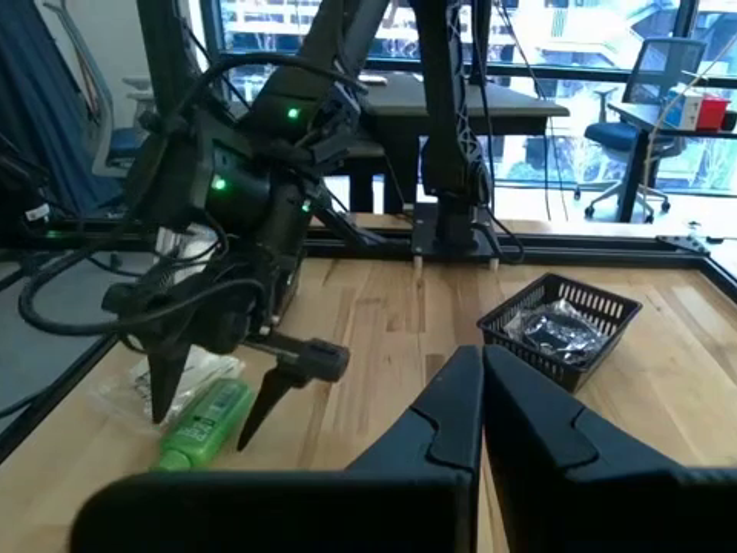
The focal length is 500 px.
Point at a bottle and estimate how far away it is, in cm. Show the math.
Location: (204, 427)
Edges: (182, 409), (223, 442)
Apparent size = √((223 − 182)² + (442 − 409)²) = 53 px
Physical size ≈ 4.2 cm
Depth = focal length × physical size ÷ apparent size = 500 × 4.2 ÷ 53 = 39.6 cm
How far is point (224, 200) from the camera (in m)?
0.320
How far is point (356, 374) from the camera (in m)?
0.481
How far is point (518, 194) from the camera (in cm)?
355.9
